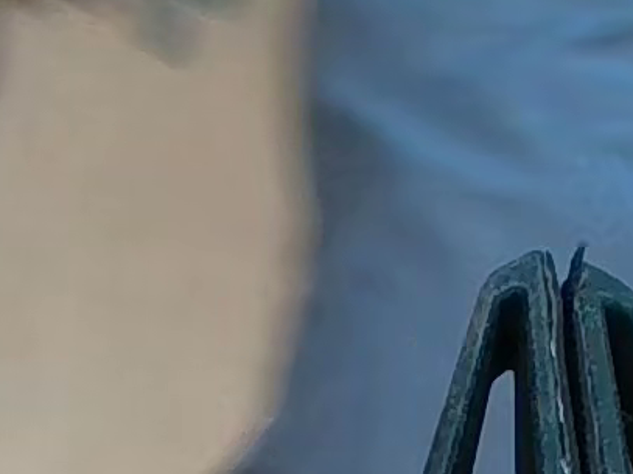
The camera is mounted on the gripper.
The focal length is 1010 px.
Depth reading at the spot at [104, 171]? [centimetres] A rough figure will do.
Answer: 119
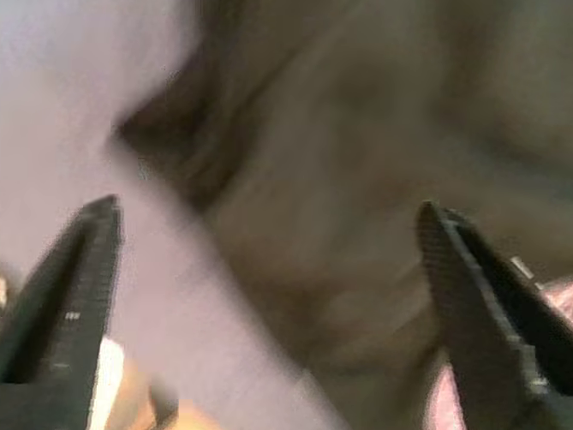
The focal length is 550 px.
Depth reading at the spot at [159, 74]? [centimetres] A rough figure will do.
Answer: 20
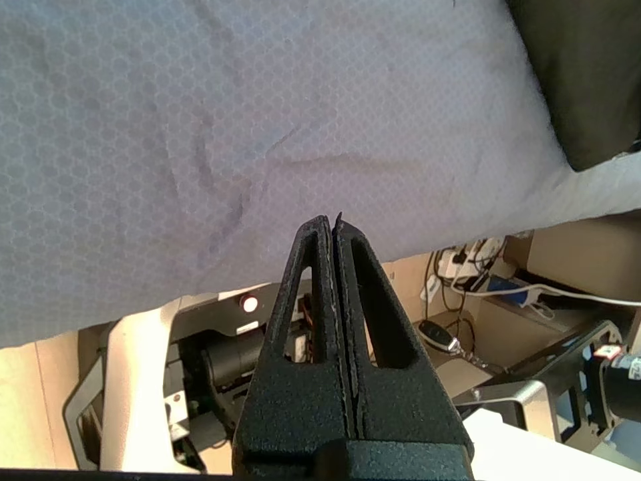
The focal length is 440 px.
Depth reading at the spot at [225, 173]? [centimetres] A rough figure will do.
Answer: 25
